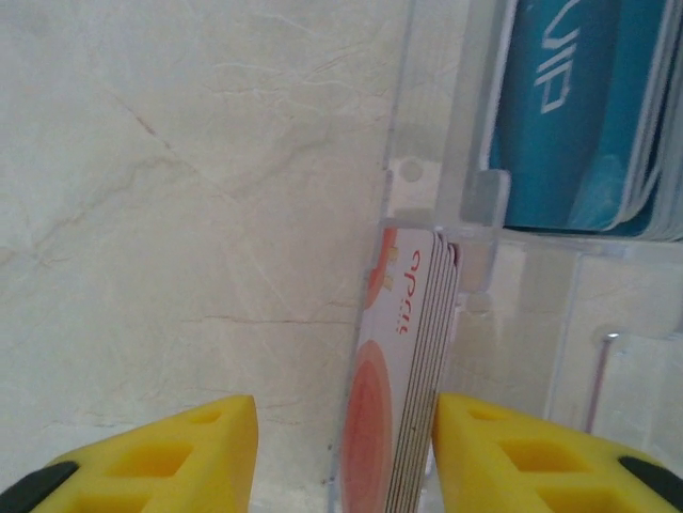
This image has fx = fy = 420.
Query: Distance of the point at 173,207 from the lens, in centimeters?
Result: Close to 15.3 centimeters.
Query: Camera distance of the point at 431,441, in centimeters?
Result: Its depth is about 9.3 centimeters.
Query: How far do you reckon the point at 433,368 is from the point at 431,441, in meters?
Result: Somewhere around 0.016 meters.
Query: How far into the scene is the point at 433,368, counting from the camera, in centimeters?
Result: The point at 433,368 sits about 9.5 centimeters away.
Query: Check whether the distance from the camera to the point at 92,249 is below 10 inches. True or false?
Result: True.
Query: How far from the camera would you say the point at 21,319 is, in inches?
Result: Estimated at 6.5 inches.
